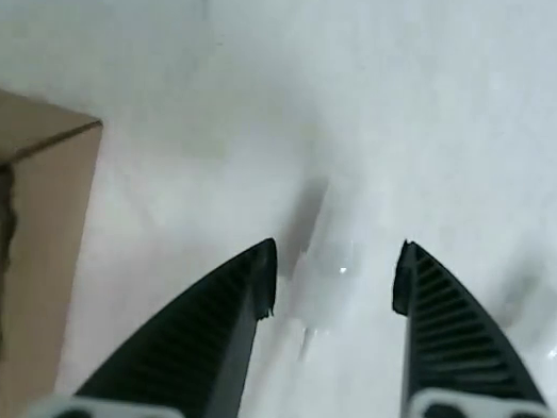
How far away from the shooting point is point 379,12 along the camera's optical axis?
0.518ft

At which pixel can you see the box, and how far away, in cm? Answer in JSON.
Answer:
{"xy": [35, 220], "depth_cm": 12.4}

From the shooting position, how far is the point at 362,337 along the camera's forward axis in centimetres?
18.5

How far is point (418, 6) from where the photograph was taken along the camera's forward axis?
157 millimetres

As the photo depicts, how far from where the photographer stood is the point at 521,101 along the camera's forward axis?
16.5 centimetres

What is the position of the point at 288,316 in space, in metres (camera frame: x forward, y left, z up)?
(0.183, -0.004, -0.041)

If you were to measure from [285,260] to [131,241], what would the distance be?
0.182 feet

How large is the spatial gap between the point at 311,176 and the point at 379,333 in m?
0.07

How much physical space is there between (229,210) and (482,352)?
0.10m

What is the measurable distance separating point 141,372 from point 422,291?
0.207ft

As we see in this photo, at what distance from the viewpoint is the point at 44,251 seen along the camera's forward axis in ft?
0.44

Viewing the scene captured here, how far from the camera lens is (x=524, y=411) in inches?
2.97

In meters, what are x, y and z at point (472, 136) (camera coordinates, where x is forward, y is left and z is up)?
(0.167, -0.069, 0.026)

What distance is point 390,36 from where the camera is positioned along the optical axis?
160mm

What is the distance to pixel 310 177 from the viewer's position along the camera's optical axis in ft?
0.56

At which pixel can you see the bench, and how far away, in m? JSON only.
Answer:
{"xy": [472, 60], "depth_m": 0.161}
